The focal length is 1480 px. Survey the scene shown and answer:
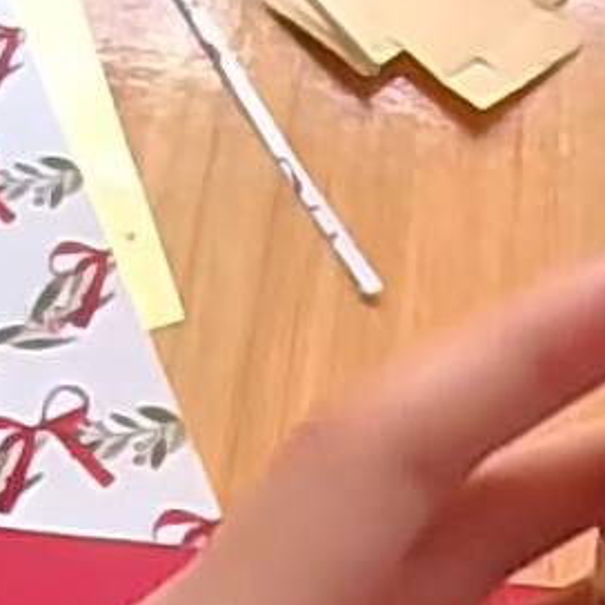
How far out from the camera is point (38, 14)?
280mm

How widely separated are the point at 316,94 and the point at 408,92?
1.7cm

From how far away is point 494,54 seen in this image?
277 mm

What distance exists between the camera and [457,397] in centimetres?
13.9

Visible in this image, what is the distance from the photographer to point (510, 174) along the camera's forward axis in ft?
0.880

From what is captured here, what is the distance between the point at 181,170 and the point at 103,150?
1.5cm

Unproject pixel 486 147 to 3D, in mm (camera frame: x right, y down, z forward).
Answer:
(34, -28, 270)

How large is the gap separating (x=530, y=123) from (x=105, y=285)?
0.084 m

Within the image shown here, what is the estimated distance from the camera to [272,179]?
0.266 meters

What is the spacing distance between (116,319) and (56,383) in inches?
0.60

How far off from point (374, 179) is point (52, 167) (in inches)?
2.28

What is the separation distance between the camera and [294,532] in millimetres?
136

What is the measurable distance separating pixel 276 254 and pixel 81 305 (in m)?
0.035

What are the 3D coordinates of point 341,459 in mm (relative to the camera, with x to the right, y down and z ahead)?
(4, 14, 137)

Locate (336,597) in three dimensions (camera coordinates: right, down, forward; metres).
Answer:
(0.003, 0.027, 0.136)

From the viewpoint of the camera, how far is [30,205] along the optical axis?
0.853ft

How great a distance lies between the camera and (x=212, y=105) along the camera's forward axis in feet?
0.897

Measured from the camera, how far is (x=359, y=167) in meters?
0.267
